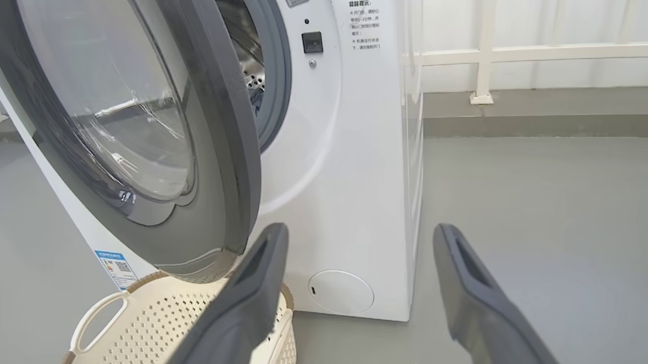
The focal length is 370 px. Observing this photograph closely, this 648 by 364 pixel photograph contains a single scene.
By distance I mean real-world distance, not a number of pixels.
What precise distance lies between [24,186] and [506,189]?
4.864ft

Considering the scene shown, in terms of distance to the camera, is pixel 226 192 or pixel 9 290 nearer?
pixel 226 192

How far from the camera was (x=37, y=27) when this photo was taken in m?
0.441

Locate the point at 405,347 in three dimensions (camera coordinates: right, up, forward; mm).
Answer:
(124, -249, 546)

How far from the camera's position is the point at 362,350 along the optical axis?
1.823 feet

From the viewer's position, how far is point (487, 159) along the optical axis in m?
0.981

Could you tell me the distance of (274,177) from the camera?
0.496m

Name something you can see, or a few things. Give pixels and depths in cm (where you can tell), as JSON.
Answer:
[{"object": "basket", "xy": [169, 324], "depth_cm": 61.0}, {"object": "white railing", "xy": [617, 49], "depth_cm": 93.0}, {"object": "washing machine", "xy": [355, 167], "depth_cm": 43.0}, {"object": "blue label", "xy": [115, 265], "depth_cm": 68.2}, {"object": "door", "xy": [94, 70]}]

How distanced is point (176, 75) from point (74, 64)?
325 millimetres

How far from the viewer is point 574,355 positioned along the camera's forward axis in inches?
19.06

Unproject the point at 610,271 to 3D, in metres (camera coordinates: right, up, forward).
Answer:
(0.496, -0.156, 0.594)

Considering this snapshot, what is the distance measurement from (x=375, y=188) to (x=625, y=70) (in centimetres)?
108.1

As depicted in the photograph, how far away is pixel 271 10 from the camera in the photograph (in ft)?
1.231

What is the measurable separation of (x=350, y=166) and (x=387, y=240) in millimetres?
117

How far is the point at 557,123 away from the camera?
39.63 inches

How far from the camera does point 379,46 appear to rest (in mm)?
352

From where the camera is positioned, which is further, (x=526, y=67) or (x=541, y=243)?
(x=526, y=67)

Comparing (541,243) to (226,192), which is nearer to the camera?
(226,192)
